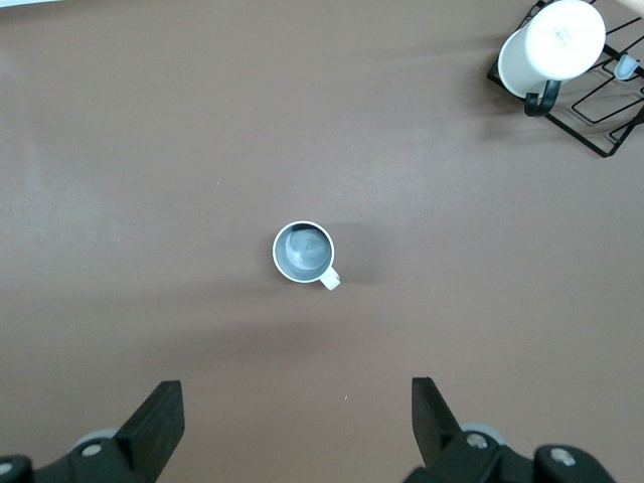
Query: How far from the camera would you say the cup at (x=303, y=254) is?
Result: 61.3 cm
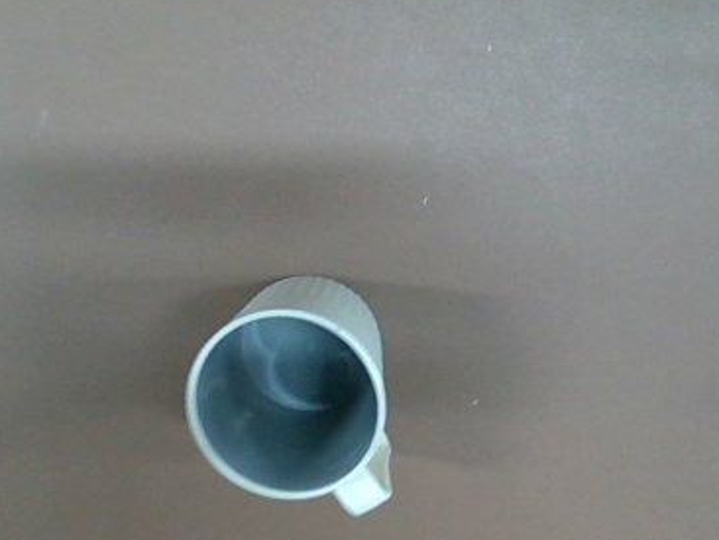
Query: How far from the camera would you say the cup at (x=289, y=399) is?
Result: 40.2 cm
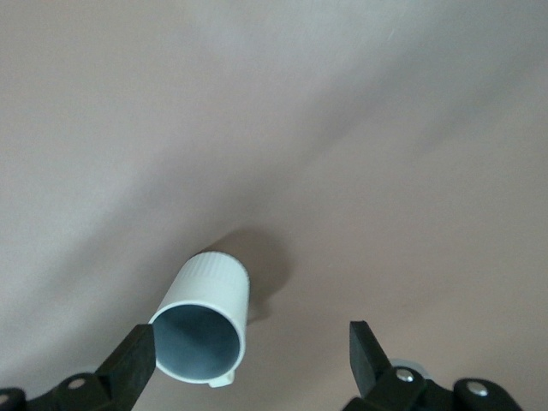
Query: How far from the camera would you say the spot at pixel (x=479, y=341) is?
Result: 37.8 cm
